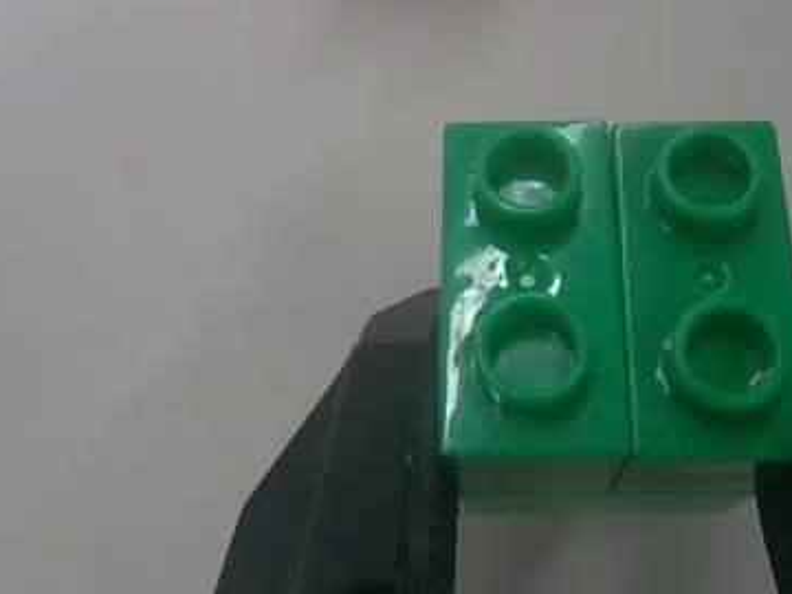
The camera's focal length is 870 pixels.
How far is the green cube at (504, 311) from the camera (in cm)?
7.7
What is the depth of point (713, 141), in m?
0.082
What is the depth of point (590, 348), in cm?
7.4
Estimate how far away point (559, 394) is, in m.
0.072
